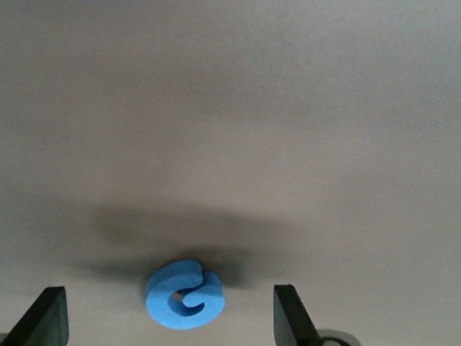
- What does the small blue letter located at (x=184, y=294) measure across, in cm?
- 3.2 centimetres.
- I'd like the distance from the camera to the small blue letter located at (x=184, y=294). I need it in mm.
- 167 millimetres.
